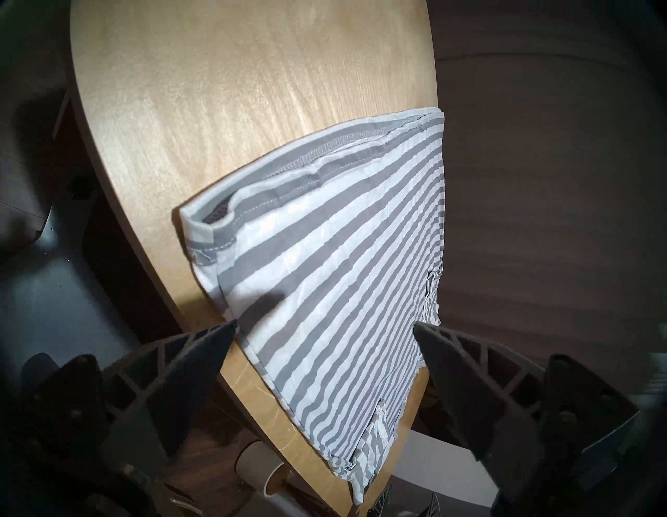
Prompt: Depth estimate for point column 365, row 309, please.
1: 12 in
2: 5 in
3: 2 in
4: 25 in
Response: 1

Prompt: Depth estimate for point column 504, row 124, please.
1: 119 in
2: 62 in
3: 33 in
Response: 3

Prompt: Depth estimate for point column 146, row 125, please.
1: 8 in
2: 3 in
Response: 2

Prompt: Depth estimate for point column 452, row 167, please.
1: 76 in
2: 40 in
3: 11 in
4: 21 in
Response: 2

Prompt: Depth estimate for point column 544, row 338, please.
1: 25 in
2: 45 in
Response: 2

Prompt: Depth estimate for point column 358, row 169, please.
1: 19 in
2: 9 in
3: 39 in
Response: 2

